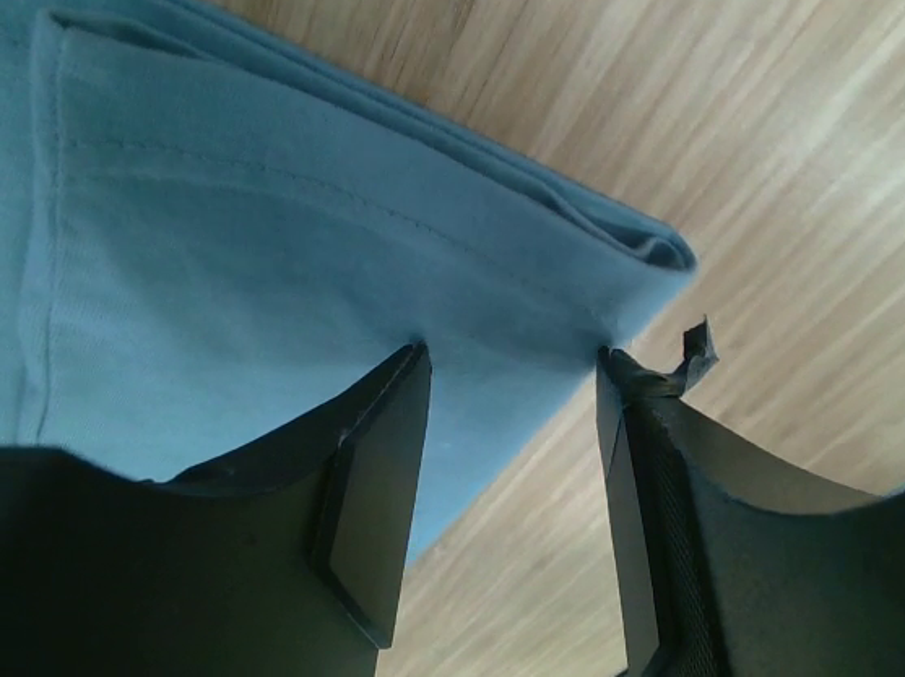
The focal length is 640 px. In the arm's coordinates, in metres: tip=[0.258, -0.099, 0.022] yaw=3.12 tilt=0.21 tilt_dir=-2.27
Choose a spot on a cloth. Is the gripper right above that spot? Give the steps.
Cloth: pixel (236, 221)
Spot straight below the gripper: (506, 337)
Error right in the image ≈ -0.053 m
Error up in the image ≈ 0.039 m
Image right, in the arm's axes = (cos(yaw), sin(yaw)) = (cos(3.12), sin(3.12)) = (-1.000, 0.022)
Image up, in the arm's axes = (-sin(yaw), cos(yaw)) = (-0.022, -1.000)
Move = error right × image right + error up × image up = -0.053 × (-1.000, 0.022) + 0.039 × (-0.022, -1.000) = (0.052, -0.040) m
Goal = tip + move = (0.258, -0.099) + (0.052, -0.040) = (0.310, -0.139) m
Distance to move = √(0.052² + (-0.040)²) = 0.066 m
Lined up (within 0.02 m)? 0.066 ≥ 0.02, so no
